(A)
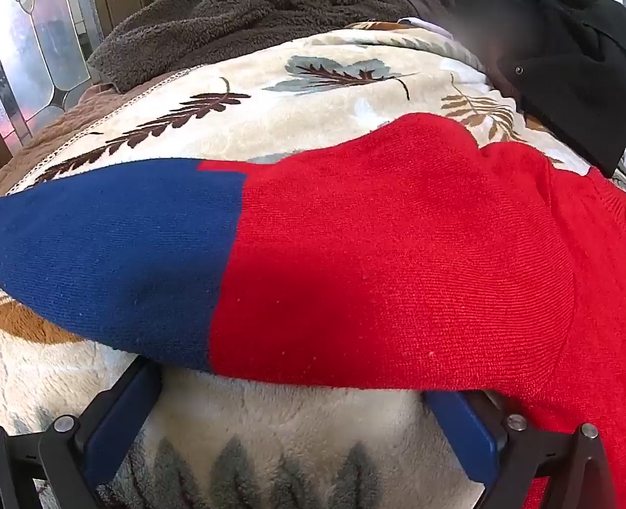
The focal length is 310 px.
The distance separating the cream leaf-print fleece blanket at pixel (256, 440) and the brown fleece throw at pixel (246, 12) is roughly 477 millimeters.
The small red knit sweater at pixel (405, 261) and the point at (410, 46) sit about 403 millimeters from each other.
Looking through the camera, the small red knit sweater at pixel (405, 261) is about 96 millimeters away.
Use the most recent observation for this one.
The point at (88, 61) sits 288 millimeters from the camera.
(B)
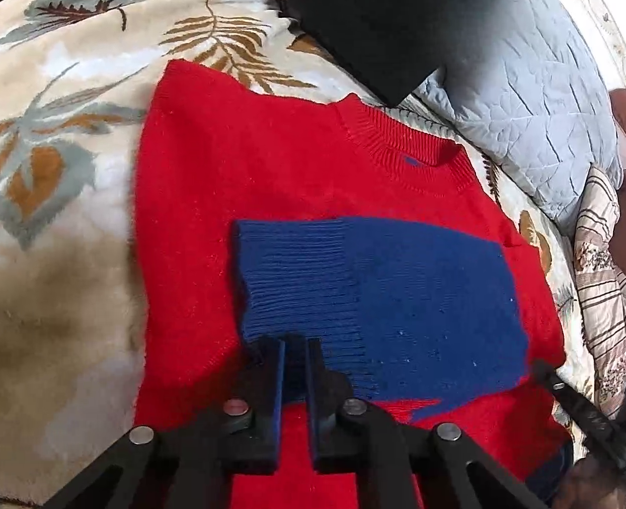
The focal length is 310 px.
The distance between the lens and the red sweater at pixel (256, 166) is 130 millimeters.
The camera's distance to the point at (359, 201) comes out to 180 millimeters.
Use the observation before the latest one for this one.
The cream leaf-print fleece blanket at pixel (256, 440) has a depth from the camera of 79 millimeters.
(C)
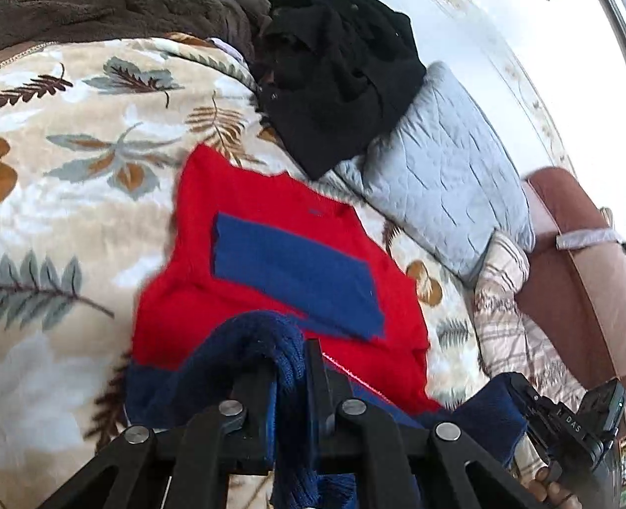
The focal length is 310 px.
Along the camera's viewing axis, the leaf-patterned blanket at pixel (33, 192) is 188 millimeters out.
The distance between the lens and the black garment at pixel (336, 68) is 495 millimeters.
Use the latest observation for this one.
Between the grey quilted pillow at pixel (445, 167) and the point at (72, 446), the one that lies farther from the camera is the grey quilted pillow at pixel (445, 167).
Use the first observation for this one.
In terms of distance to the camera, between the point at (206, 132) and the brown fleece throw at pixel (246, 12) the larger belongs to the brown fleece throw at pixel (246, 12).
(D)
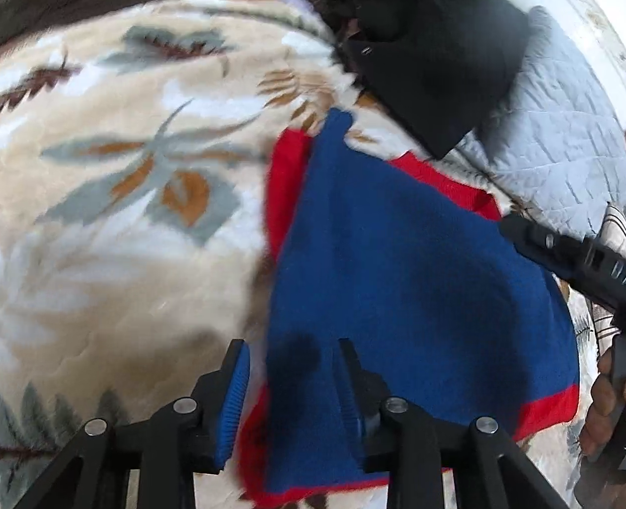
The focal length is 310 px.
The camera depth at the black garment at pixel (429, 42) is 318 millimeters.
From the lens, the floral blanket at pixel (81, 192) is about 146 millimeters away.
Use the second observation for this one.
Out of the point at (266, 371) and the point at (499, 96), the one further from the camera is the point at (499, 96).
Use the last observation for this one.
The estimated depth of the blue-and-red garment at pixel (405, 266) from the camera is 198 millimeters.
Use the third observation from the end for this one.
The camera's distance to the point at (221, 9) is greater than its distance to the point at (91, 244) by 146 millimeters.
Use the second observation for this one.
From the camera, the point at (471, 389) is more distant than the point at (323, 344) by 37 millimeters.
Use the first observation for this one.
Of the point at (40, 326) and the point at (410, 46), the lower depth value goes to the point at (40, 326).
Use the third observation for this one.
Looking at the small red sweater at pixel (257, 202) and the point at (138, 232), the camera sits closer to the point at (138, 232).
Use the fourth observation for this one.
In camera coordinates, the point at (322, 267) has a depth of 167 millimeters.
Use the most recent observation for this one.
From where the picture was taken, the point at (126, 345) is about 110 millimeters away.
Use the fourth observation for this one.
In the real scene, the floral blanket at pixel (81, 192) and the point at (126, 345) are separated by 106 millimeters, point to point.
